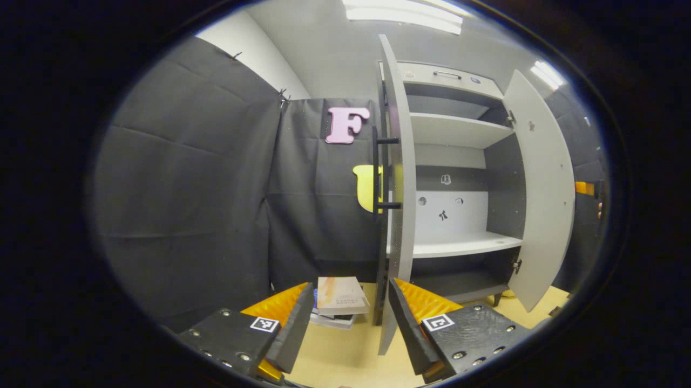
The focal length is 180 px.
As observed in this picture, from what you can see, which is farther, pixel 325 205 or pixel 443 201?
pixel 325 205

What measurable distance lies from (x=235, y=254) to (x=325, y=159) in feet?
2.53

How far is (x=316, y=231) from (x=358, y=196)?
0.32 metres

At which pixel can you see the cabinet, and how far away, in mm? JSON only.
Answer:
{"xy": [459, 162], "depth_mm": 671}

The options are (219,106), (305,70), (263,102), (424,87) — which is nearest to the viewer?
(424,87)

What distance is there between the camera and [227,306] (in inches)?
20.70

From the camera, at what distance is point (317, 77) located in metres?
2.05

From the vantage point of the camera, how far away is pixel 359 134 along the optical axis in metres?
1.03

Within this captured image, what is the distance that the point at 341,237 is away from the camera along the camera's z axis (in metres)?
0.93

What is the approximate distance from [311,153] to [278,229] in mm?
542

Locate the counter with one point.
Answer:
(345, 355)

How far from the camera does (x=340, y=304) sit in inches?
21.68

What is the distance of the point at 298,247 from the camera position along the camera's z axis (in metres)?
0.93

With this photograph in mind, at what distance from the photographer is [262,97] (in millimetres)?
856

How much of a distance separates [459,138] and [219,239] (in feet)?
3.83

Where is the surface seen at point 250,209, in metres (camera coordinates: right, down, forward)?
(-0.503, 0.077, 0.814)

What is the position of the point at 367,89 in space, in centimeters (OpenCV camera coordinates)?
(36.0, -199.0, 228.8)

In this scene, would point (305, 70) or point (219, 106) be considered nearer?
point (219, 106)

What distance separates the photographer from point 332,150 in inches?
38.88
